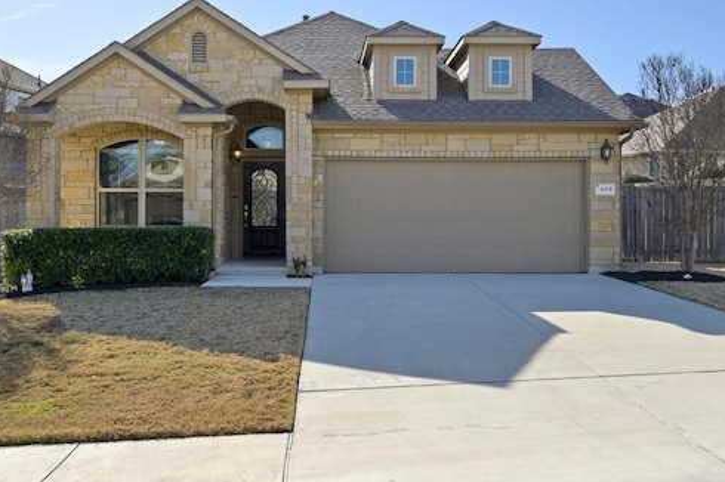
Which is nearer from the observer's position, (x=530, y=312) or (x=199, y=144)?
(x=530, y=312)

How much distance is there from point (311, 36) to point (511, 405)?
43.4 ft

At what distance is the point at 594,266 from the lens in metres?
13.0

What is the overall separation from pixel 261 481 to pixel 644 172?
73.9 feet

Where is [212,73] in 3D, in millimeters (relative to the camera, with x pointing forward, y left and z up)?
(12177, 3062, 3423)

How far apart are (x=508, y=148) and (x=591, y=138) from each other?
171cm

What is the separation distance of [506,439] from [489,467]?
1.69 feet

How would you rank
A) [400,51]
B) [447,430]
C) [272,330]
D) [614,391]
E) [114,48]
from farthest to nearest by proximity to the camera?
1. [400,51]
2. [114,48]
3. [272,330]
4. [614,391]
5. [447,430]

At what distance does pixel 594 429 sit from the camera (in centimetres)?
465

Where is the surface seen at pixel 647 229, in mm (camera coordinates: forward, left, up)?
(15509, -6997, 289)

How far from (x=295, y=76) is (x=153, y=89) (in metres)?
2.78

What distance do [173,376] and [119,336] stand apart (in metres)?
1.74

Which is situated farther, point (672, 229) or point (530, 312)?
point (672, 229)

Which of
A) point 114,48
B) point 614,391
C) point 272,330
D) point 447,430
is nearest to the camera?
point 447,430

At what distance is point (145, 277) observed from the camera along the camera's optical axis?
10.7 m

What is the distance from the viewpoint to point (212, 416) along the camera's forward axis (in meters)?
4.79

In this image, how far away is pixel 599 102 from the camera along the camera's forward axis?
13.4m

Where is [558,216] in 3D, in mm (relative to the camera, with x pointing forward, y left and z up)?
(13017, -4077, 520)

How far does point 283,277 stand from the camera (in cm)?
1192

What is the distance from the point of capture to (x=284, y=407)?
5.00 m

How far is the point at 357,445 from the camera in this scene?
4.33 meters

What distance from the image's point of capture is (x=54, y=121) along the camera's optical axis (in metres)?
11.2
